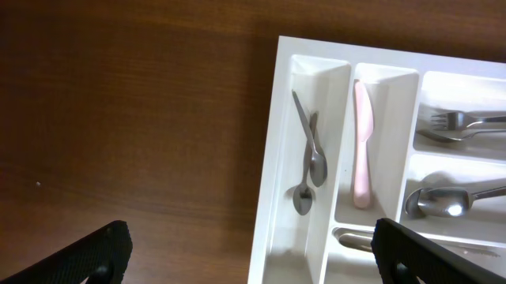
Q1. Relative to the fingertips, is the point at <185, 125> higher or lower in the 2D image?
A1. The point at <185, 125> is higher in the 2D image.

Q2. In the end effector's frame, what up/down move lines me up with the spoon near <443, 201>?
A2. The TCP, moving up or down in the gripper's own frame to center on the spoon near <443, 201>, needs to go 6.0 inches down.

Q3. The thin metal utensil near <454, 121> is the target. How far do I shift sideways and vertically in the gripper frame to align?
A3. In the gripper frame, pointing the fingers straight at the thin metal utensil near <454, 121> calls for a shift of 10.7 inches right and 2.1 inches down.

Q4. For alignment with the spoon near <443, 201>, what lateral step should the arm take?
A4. I need to move sideways to line up with the spoon near <443, 201>, and the move is 10.2 inches right.

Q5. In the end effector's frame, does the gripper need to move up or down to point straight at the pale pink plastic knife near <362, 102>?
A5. In the gripper's own frame, the vertical direction toward the pale pink plastic knife near <362, 102> is down.

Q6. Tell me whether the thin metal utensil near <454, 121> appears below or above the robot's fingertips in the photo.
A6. The thin metal utensil near <454, 121> appears above the robot's fingertips in the photo.

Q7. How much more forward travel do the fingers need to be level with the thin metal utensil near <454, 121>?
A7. The axial distance from the jaws to the thin metal utensil near <454, 121> is 9.9 inches.

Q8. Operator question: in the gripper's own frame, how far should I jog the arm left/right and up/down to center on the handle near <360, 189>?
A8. The in-plane displacement from the gripper axis to the handle near <360, 189> amounts to 5.9 inches right and 5.7 inches down.

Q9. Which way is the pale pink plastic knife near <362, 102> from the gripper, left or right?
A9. With the gripper as reference, the pale pink plastic knife sits to the right.

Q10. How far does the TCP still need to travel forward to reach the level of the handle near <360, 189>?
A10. Projected onto the approach axis, the distance from the fingertips to the handle near <360, 189> comes to 8.7 inches.

